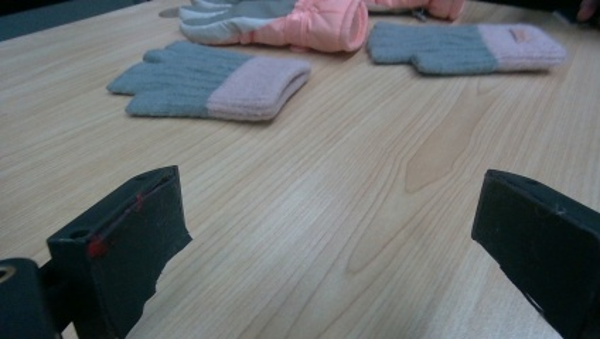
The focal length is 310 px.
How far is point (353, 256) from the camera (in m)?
0.138
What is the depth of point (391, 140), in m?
0.199
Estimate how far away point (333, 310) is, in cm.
12.1
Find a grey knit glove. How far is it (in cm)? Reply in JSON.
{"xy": [194, 81], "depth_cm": 24.3}
